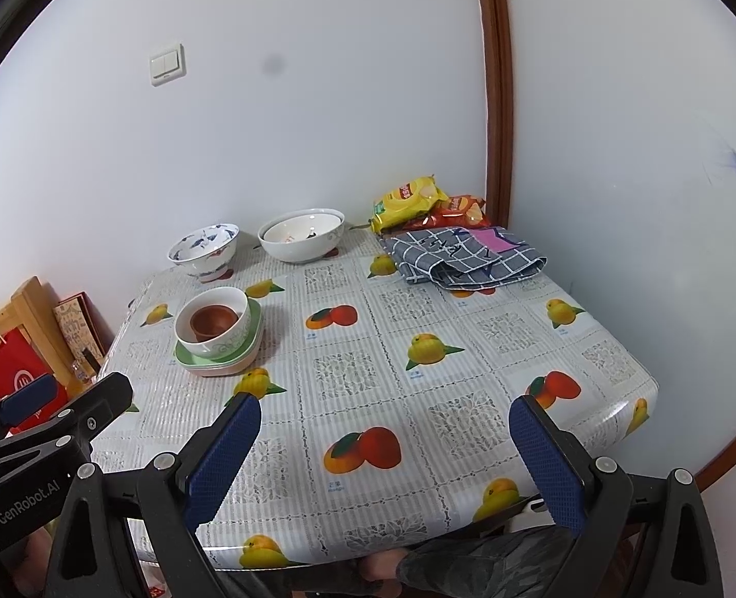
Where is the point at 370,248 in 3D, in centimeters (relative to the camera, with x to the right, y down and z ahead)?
(0.6, -11.2, 69.9)

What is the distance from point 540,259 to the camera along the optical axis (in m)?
0.513

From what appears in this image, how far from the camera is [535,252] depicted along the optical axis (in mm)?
531

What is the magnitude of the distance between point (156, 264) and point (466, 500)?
2.910 ft

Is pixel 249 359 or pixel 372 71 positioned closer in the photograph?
pixel 249 359

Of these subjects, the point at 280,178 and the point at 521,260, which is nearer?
the point at 521,260

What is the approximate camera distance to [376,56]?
1.941 feet

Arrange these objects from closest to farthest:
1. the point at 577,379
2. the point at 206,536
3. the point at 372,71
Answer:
1. the point at 206,536
2. the point at 577,379
3. the point at 372,71

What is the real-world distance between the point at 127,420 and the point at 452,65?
39.73 inches

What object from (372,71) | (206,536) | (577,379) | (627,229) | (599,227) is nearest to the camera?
(206,536)

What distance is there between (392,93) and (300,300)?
54.2 cm

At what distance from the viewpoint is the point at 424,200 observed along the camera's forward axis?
2.198ft

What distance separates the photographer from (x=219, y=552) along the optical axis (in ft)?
0.708

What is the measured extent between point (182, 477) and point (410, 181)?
825mm

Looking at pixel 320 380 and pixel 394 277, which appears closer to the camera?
pixel 320 380

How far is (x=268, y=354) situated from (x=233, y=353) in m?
0.056

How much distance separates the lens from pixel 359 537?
0.778 ft

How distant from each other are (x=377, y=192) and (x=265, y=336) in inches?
19.31

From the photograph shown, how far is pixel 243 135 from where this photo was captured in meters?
0.633

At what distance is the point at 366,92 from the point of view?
642 mm

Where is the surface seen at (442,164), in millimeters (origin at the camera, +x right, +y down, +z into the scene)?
(195, -363, 781)

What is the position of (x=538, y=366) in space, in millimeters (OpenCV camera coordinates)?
(231, 90, 378)

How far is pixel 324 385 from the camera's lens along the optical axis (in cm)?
39.5
